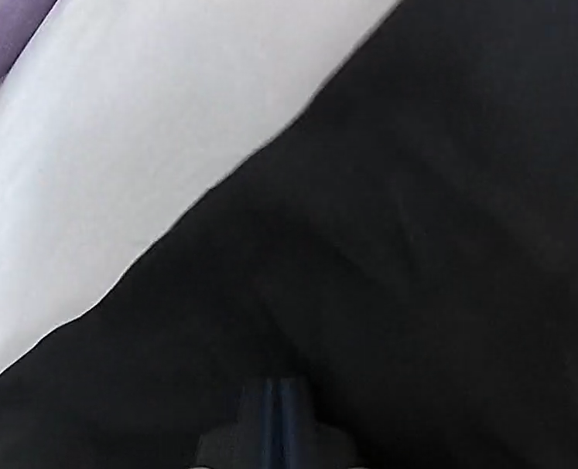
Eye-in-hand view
real distance pixel (316, 219) to pixel (505, 338) = 2.8 inches
Distance (pixel (379, 344), pixel (371, 359)) = 0.2 inches
range to pixel (316, 219) = 6.1 inches
sensor-to-pixel (520, 429) distance = 3.7 inches
pixel (505, 338) distance from lens = 4.2 inches
direct distance pixel (520, 429)–pixel (446, 373) = 0.9 inches
lens-to-pixel (371, 359) distance = 4.9 inches
pixel (446, 373) depth from viewpoint = 4.4 inches
